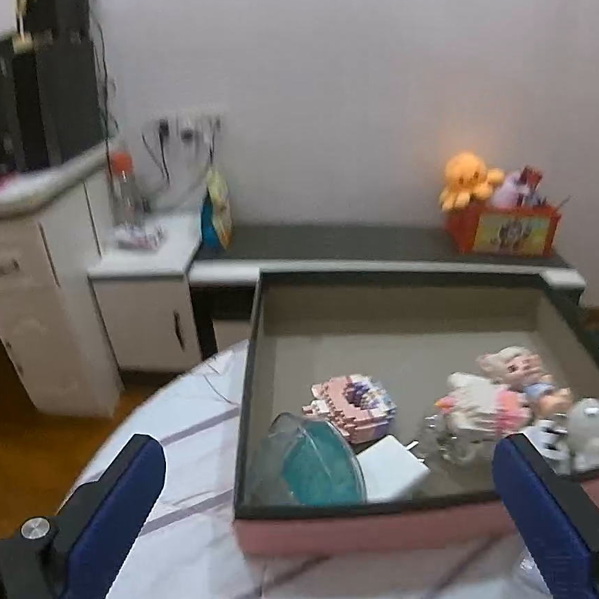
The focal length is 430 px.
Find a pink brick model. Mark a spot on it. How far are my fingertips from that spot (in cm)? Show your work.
Where the fingertips would meet: pixel (323, 429), depth ≈ 13.1 cm
Pink brick model: pixel (355, 404), depth ≈ 28.4 cm
Ahead = object depth - fingertip depth = 28.4 - 13.1 = 15.3 cm
Right of the fingertips ≈ 2.1 cm
Down from the fingertips ≈ 2.3 cm
Total distance = √(ahead² + right² + down²) = √(15.3² + 2.1² + 2.3²) = 15.6 cm
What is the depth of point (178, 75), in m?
1.073
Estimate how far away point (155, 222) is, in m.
1.265
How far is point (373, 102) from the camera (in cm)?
115.3
